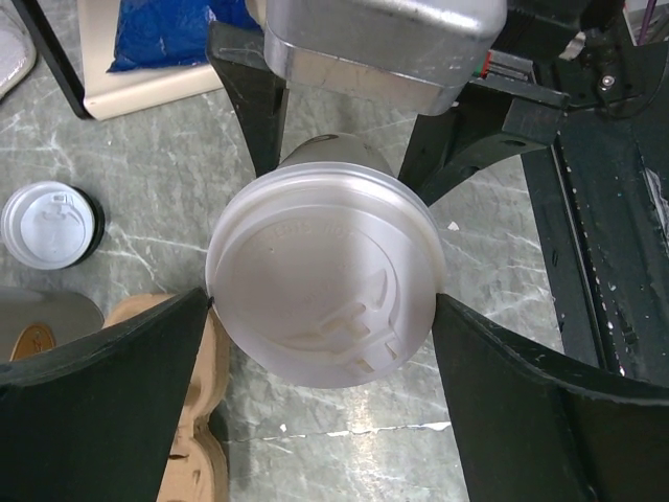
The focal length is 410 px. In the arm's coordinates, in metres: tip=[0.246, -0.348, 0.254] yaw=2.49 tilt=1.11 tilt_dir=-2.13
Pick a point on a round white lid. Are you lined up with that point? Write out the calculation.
Round white lid: pixel (326, 276)
Going straight down, the gripper lands at: (316, 302)
Offset right in the picture: about 0.006 m
Offset up in the picture: about 0.008 m
Picture right, in the arm's axes = (cos(yaw), sin(yaw)) = (cos(2.49), sin(2.49)) = (-0.795, 0.606)
Picture up, in the arm's axes = (-sin(yaw), cos(yaw)) = (-0.606, -0.795)
Move = offset right * picture right + offset up * picture up = 0.006 * (-0.795, 0.606) + 0.008 * (-0.606, -0.795) = (-0.010, -0.003) m
New position = tip + move = (0.246, -0.348) + (-0.010, -0.003) = (0.236, -0.351) m
Length of the move = sqrt((-0.010)^2 + (-0.003)^2) = 0.010 m
Lined up (within 0.02 m)? 0.010 < 0.02, so yes
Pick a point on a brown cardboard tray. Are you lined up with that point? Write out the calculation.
Brown cardboard tray: pixel (199, 397)
Going straight down, the gripper lands at: (316, 302)
Offset right in the picture: about -0.141 m
Offset up in the picture: about -0.060 m
Picture right, in the arm's axes = (cos(yaw), sin(yaw)) = (cos(2.49), sin(2.49)) = (-0.795, 0.606)
Picture up, in the arm's axes = (-sin(yaw), cos(yaw)) = (-0.606, -0.795)
Move = offset right * picture right + offset up * picture up = -0.141 * (-0.795, 0.606) + (-0.060) * (-0.606, -0.795) = (0.148, -0.038) m
New position = tip + move = (0.246, -0.348) + (0.148, -0.038) = (0.394, -0.386) m
Length of the move = sqrt(0.148^2 + (-0.038)^2) = 0.153 m
Lined up (within 0.02 m)? 0.153 >= 0.02, so no
